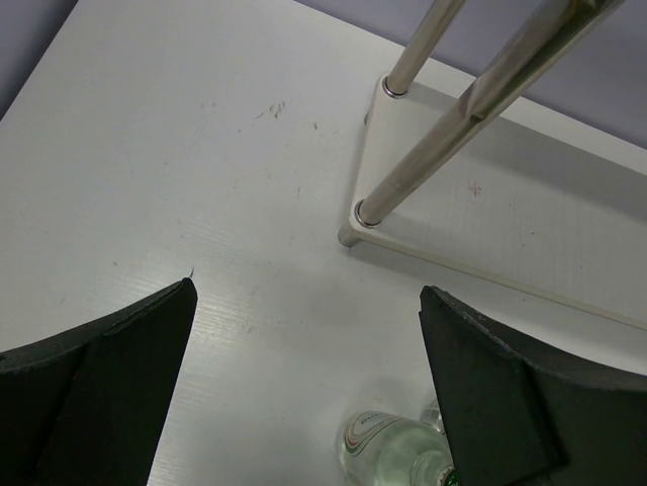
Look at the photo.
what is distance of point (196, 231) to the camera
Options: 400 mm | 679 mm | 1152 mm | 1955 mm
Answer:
400 mm
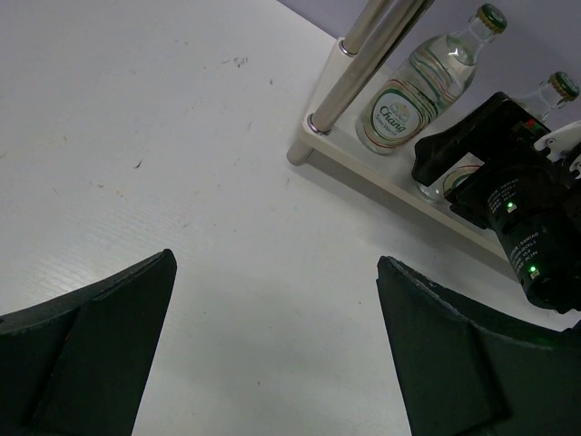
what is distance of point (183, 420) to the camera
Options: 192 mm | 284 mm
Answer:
284 mm
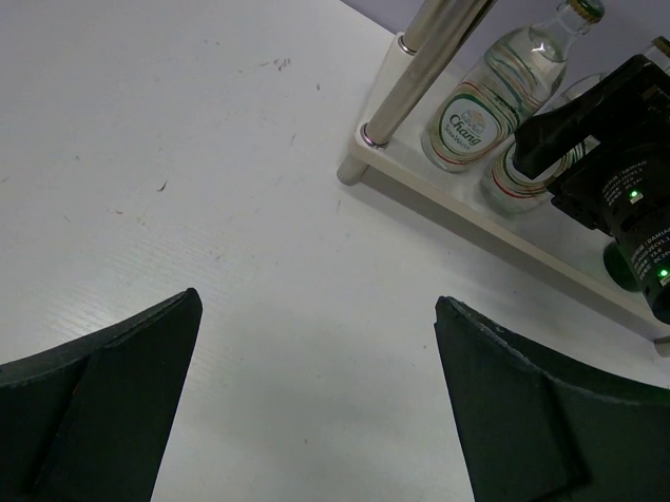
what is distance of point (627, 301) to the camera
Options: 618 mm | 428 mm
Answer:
428 mm
